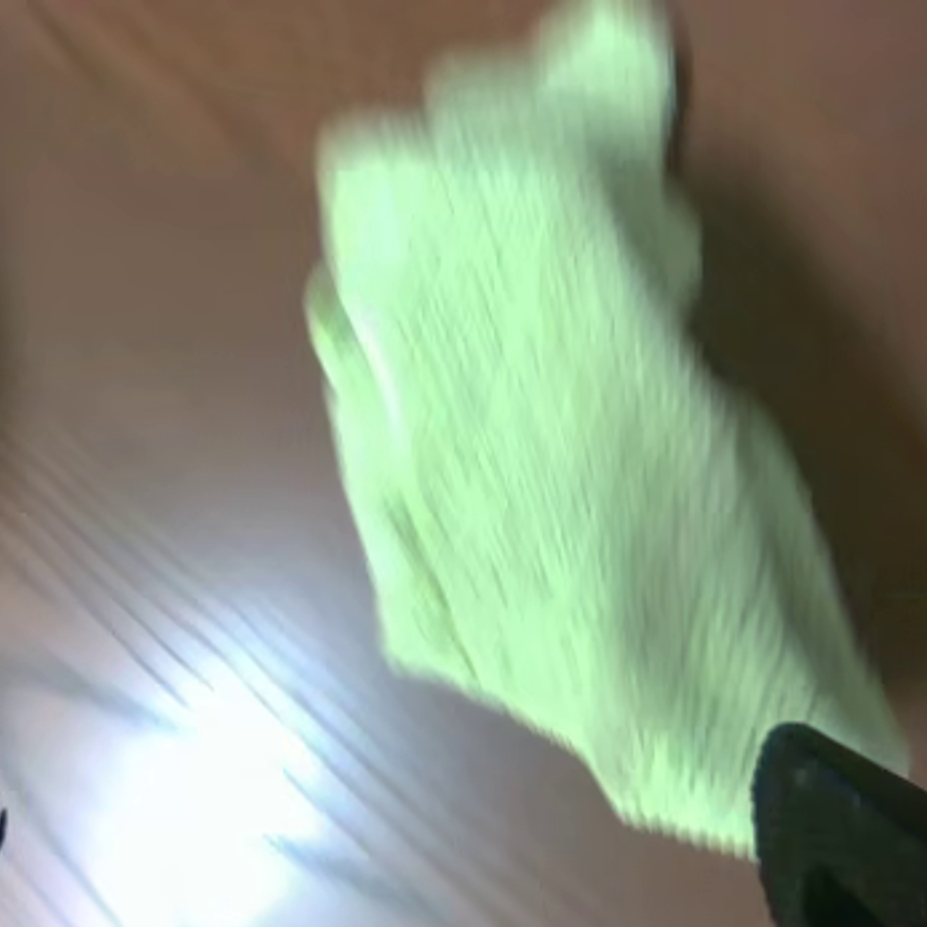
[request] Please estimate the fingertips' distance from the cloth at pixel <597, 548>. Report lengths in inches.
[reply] 4.4 inches, roughly.
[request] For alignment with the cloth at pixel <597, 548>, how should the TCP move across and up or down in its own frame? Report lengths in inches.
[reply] It's 2.0 inches right and 0.9 inches down in the gripper's frame.
